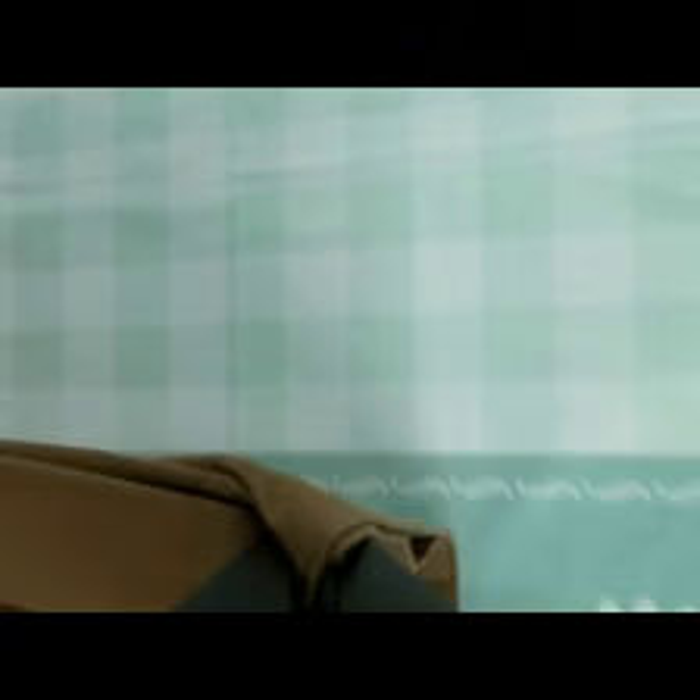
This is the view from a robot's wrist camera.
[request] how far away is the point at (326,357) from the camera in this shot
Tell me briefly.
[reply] Maybe 17.2 inches.
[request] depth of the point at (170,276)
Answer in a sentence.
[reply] Its depth is about 18.2 inches.
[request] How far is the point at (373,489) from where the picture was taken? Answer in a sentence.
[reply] The depth is 16.8 inches.
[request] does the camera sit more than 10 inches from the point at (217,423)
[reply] Yes.
